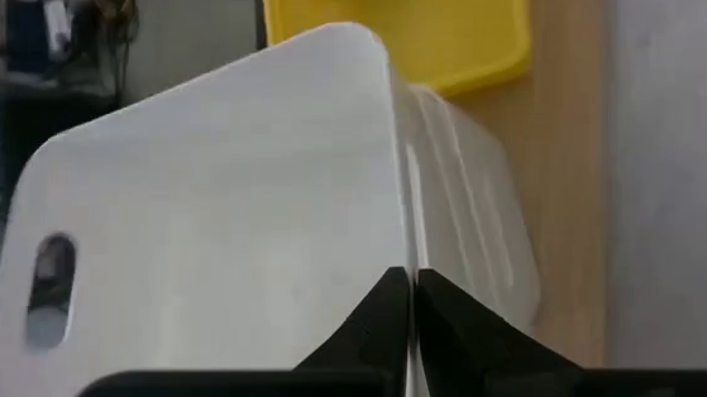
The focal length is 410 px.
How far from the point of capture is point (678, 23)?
0.216m

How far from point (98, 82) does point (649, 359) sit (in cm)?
313.2

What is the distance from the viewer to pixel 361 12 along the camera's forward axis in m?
0.334

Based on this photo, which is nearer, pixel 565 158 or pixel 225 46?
pixel 565 158

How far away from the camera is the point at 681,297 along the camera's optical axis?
0.716ft

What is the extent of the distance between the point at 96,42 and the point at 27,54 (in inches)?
14.40

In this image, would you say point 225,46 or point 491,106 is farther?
point 225,46

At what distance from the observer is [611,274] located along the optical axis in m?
0.241

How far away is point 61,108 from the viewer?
2285 millimetres

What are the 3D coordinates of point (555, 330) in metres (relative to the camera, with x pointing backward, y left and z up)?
(-0.255, -0.131, -0.086)

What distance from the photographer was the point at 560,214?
24.3cm

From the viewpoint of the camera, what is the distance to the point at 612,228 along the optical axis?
0.785 ft

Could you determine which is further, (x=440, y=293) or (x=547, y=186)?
(x=547, y=186)

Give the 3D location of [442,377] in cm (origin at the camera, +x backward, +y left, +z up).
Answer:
(-7.6, -1.7, -3.4)

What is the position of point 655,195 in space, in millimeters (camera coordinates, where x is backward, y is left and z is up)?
(-225, -174, 2)

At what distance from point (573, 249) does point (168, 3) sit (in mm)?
2341

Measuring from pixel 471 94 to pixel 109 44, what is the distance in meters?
2.872

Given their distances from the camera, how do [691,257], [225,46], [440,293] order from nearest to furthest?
1. [440,293]
2. [691,257]
3. [225,46]

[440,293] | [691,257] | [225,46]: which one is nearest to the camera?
[440,293]

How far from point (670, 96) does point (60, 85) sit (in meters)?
3.084

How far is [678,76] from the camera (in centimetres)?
21.7

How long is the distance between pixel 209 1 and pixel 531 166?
6.488 feet

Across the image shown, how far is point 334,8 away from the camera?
1.118 feet
